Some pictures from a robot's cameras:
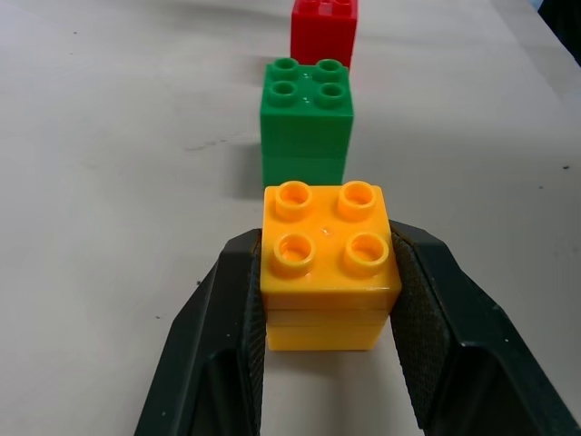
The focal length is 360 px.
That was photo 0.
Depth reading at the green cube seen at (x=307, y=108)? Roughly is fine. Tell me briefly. About 12 centimetres from the camera.
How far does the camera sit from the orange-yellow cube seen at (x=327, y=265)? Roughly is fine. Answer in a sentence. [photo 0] I'd estimate 8 centimetres.
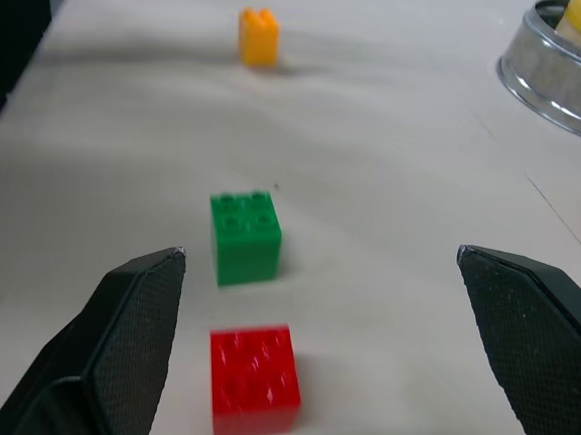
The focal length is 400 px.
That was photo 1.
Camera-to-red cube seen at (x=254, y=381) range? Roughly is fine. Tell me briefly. 14 centimetres, roughly.
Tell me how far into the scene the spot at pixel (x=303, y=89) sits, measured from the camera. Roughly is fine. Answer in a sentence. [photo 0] It's 13 centimetres away.
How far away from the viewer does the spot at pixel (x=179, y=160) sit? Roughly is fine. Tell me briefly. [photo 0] Roughly 16 centimetres.
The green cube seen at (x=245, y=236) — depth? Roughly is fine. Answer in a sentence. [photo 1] The camera is 19 centimetres from the green cube seen at (x=245, y=236).
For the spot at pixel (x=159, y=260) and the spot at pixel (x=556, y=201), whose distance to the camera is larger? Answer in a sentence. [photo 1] I think the spot at pixel (x=556, y=201).
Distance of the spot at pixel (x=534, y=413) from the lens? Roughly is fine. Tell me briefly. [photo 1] Around 7 centimetres.
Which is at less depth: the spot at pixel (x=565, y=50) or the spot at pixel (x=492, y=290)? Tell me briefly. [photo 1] Looks like the spot at pixel (x=492, y=290).
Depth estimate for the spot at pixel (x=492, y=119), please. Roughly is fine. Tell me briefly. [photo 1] Estimated at 37 centimetres.
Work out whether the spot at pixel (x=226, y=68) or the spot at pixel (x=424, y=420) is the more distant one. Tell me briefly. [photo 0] The spot at pixel (x=226, y=68), by depth.
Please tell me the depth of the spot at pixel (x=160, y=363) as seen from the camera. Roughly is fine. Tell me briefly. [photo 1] Estimated at 8 centimetres.
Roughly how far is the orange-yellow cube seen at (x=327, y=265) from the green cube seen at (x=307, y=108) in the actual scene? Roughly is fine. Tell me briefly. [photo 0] 6 centimetres or so.
